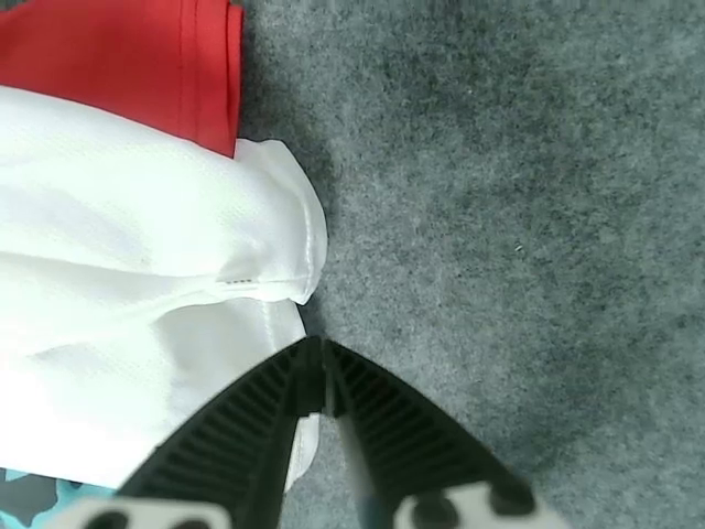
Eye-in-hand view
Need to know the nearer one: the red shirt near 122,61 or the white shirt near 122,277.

white shirt

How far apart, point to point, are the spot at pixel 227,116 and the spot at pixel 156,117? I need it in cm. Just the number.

2.5

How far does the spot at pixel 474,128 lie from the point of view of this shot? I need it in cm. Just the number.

21.4

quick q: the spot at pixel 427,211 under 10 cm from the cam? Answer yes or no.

no

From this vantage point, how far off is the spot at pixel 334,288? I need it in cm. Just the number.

23.3

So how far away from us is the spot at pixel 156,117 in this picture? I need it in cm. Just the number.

18.1

